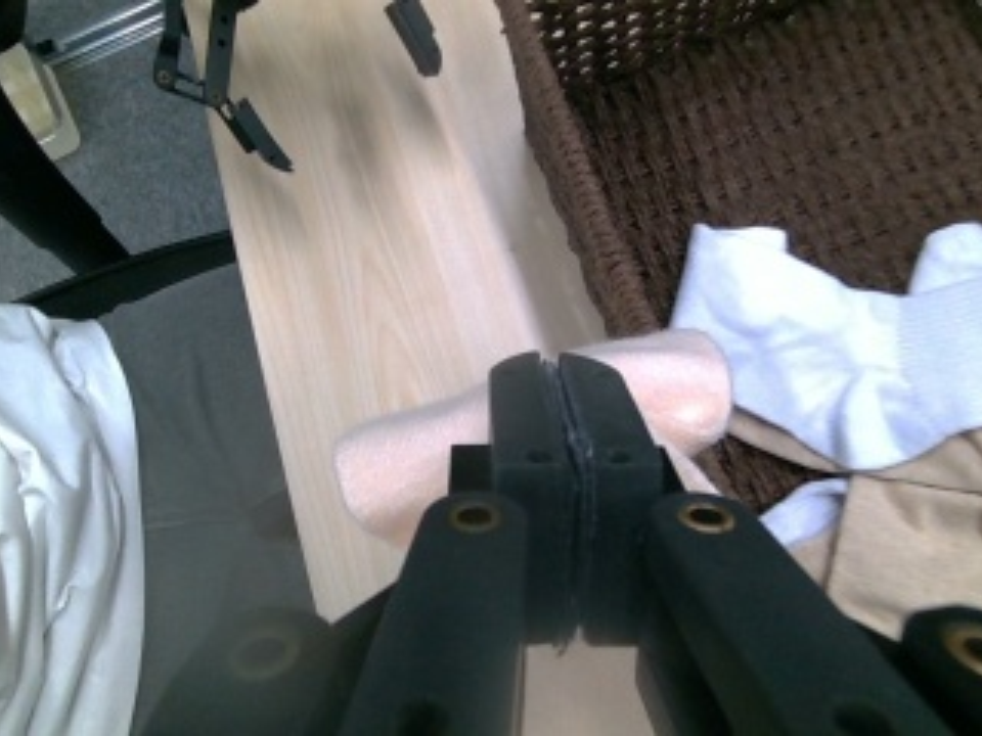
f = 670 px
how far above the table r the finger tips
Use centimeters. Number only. 21.6
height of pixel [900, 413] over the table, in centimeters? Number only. 2.6
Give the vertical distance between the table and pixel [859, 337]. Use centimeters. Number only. 2.0
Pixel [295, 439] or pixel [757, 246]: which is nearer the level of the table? pixel [295, 439]
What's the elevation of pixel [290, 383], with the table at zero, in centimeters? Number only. 0.0
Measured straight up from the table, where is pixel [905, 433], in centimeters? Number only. 2.7
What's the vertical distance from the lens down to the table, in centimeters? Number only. 32.6
